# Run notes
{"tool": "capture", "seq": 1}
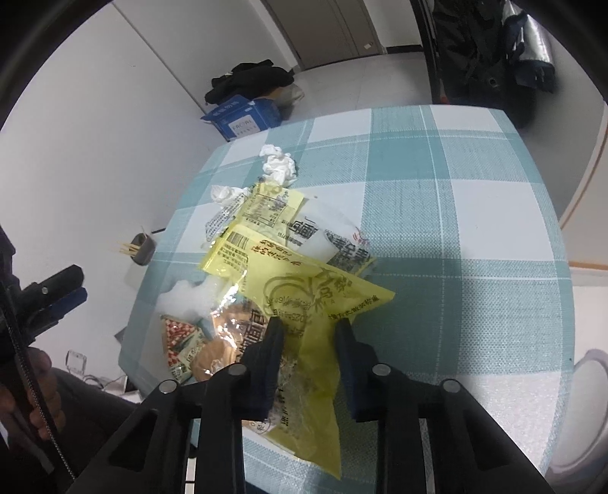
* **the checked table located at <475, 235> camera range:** 12.5 cm
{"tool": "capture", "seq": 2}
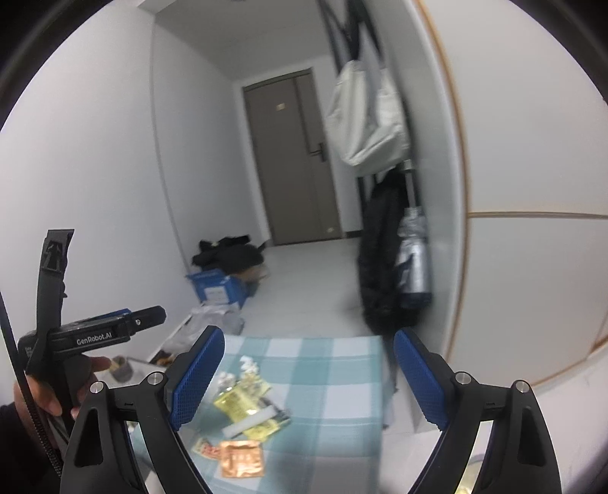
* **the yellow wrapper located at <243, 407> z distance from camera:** 33.4 cm
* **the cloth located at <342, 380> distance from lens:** 37.5 cm
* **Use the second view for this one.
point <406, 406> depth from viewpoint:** 65.6 cm
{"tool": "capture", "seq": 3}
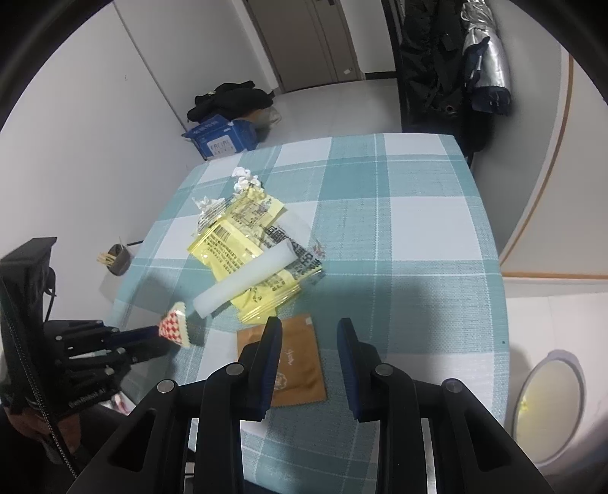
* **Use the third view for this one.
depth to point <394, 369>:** 7.6 cm
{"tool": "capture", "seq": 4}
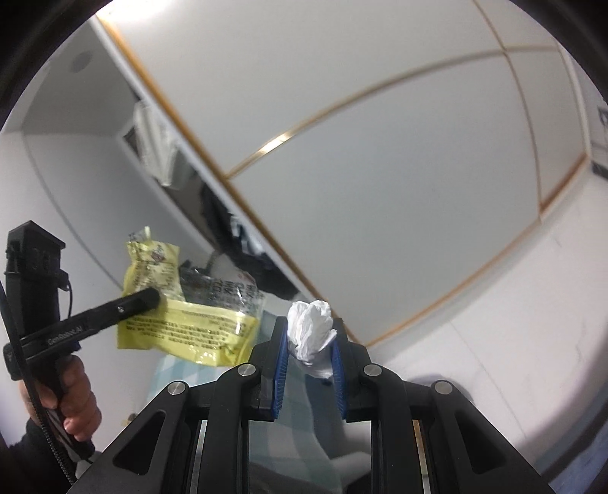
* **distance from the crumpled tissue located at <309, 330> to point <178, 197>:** 281.6 cm
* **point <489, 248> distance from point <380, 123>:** 49.3 cm
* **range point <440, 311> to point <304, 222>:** 51.1 cm
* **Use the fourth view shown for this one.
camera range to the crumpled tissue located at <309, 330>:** 10.9 cm
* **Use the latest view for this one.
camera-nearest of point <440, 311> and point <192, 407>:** point <192, 407>
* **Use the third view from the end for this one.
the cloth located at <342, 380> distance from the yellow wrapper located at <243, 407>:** 17.9 cm
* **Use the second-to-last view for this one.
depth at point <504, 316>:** 11.6 cm
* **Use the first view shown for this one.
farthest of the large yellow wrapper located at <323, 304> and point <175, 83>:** point <175, 83>
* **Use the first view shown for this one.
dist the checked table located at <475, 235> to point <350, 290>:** 9.5 cm
